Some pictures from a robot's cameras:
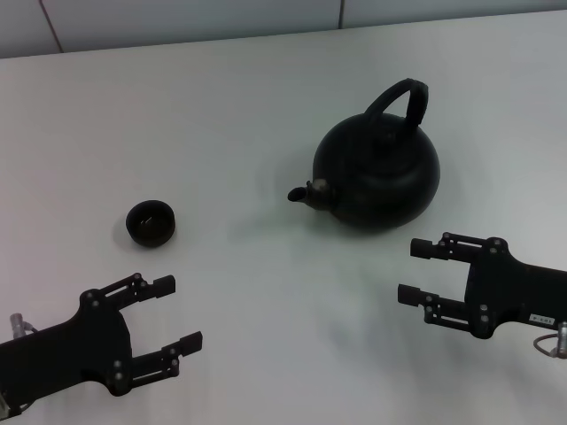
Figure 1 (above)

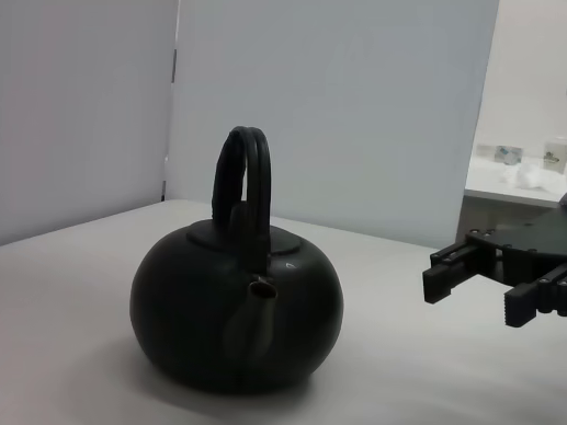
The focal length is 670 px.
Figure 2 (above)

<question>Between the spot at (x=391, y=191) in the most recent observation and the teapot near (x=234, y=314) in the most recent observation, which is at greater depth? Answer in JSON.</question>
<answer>{"answer": "spot at (x=391, y=191) in the most recent observation"}</answer>
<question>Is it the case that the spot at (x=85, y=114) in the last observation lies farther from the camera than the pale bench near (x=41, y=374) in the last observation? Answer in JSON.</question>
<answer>{"answer": true}</answer>
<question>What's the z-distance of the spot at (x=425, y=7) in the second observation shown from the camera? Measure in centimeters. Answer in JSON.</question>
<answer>{"answer_cm": 78.2}</answer>
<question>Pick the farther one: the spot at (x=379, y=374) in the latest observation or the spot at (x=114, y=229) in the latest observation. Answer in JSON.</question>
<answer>{"answer": "spot at (x=114, y=229) in the latest observation"}</answer>
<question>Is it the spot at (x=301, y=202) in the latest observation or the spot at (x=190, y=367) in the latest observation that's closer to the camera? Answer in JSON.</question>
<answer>{"answer": "spot at (x=190, y=367) in the latest observation"}</answer>
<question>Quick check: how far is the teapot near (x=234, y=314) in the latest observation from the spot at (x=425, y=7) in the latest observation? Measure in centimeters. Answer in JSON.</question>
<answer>{"answer_cm": 55.0}</answer>
